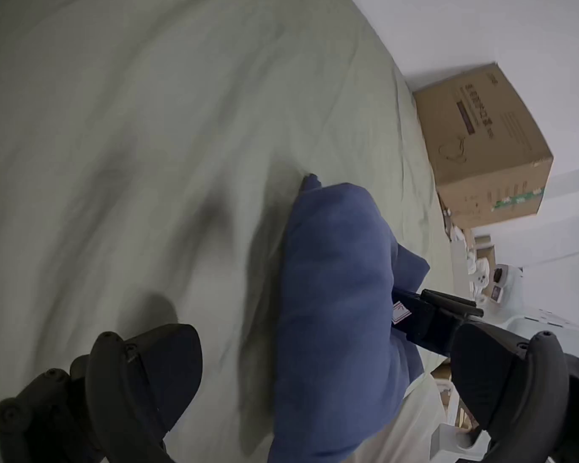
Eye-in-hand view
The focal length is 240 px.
Query: the camera and pixel (x=232, y=309) more than 9 cm apart? (yes/no)
Result: yes
Query: the camera and pixel (x=198, y=54) more than 6 cm apart? (yes/no)
Result: yes
Query: the camera and pixel (x=506, y=243) more than 80 cm apart? (yes/no)
Result: yes
Query: the camera and pixel (x=211, y=245) more than 9 cm apart? (yes/no)
Result: yes
